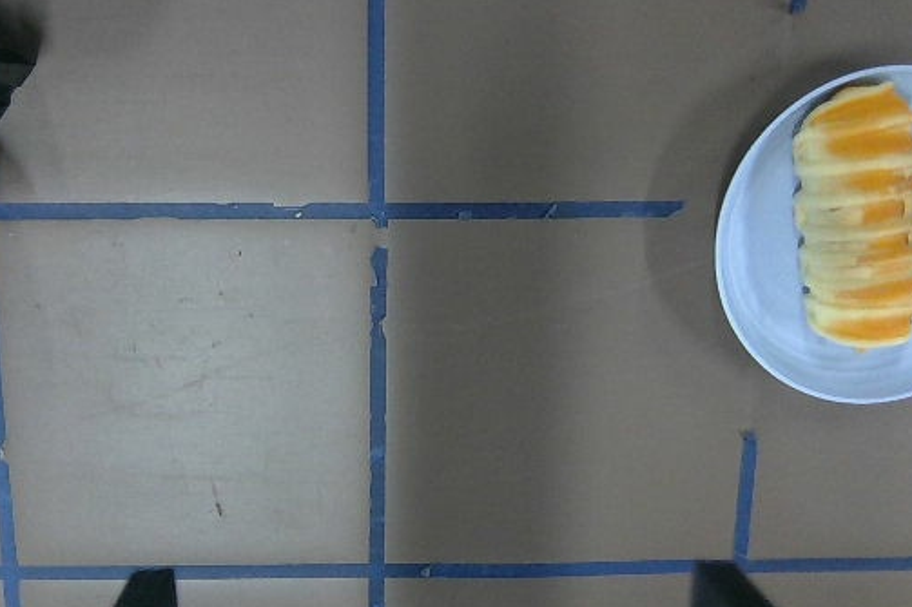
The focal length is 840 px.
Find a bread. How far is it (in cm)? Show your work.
Position in the image: (854, 149)
Endpoints: (853, 87), (867, 348)
Size in the image = sqrt((867 - 853)^2 + (348 - 87)^2) = 261 px
Physical size: about 15.0 cm
Depth = focal length * physical size / size in the image = 840 * 15.0 / 261 = 48.3 cm
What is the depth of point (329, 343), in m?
0.53
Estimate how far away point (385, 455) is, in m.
0.54
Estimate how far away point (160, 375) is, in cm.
52.9
